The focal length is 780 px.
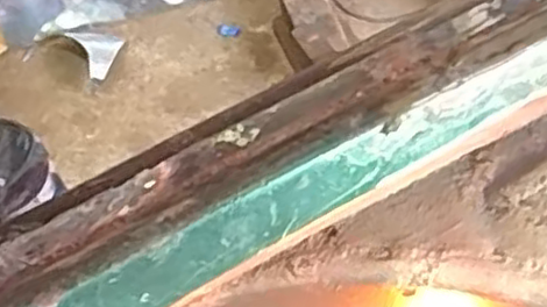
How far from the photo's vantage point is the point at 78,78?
5.788ft

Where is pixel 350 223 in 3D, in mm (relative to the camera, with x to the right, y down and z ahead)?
(51, 46, 514)

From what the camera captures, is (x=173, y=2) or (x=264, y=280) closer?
(x=264, y=280)

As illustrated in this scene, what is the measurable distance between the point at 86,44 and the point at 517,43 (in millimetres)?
1591

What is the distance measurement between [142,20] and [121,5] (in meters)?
0.07

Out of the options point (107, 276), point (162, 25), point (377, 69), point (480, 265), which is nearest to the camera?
point (107, 276)

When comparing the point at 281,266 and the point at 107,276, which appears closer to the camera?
the point at 107,276

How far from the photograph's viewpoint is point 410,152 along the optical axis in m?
0.27

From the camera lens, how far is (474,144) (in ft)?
1.75

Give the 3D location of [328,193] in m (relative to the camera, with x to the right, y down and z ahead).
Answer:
(0.019, 0.014, 0.267)

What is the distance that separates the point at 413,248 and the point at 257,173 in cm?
27.2

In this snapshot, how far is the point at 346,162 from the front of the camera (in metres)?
0.26

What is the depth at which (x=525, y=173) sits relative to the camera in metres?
0.51

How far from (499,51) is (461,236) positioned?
25.2cm

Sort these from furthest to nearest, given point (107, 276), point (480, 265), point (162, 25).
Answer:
point (162, 25), point (480, 265), point (107, 276)

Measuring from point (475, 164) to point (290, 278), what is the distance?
0.15 metres

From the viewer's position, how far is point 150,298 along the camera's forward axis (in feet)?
0.84

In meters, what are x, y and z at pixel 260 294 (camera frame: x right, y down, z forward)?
(-0.008, 0.091, 0.508)

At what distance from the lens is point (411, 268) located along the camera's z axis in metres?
0.49

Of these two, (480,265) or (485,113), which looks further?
(480,265)

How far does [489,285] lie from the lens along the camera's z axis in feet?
1.60

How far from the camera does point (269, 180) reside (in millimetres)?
249

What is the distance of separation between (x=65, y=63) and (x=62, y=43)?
5.4 cm
